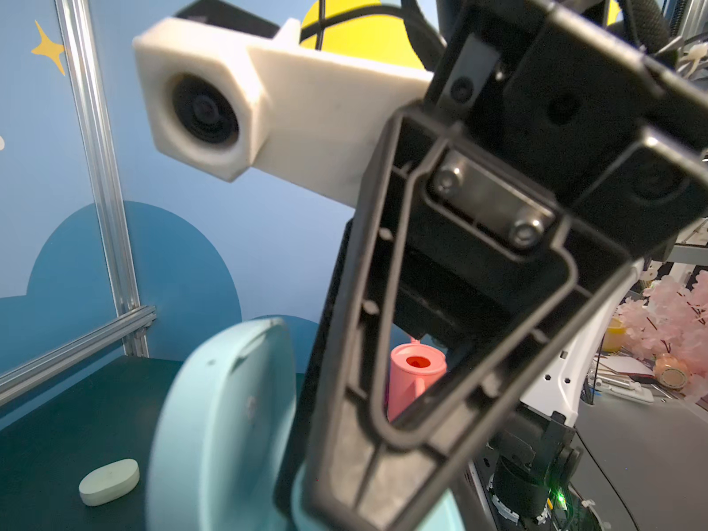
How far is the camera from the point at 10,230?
46.7 centimetres

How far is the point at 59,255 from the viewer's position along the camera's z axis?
536 mm

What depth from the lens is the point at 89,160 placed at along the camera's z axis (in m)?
0.585

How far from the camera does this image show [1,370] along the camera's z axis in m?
0.448

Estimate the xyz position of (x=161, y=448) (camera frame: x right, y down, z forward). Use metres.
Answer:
(-0.040, 0.035, 0.058)

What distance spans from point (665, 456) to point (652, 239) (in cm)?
69.4

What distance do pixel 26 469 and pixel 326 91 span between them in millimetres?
613

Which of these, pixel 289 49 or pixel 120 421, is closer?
pixel 289 49

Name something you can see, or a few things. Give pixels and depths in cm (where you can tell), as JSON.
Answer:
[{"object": "pink watering can", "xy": [415, 372]}, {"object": "cream case", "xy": [109, 481], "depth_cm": 34.9}]

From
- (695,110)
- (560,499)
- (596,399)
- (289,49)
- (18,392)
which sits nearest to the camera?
(695,110)

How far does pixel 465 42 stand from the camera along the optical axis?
0.082 m

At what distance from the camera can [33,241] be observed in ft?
1.634

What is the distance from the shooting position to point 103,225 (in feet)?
2.010

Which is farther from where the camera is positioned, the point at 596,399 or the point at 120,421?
the point at 596,399

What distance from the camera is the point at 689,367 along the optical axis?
0.675 meters

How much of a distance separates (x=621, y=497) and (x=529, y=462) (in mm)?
216

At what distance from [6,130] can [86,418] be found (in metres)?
0.433

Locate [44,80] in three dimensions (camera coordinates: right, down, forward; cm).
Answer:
(-50.3, -27.9, 51.7)
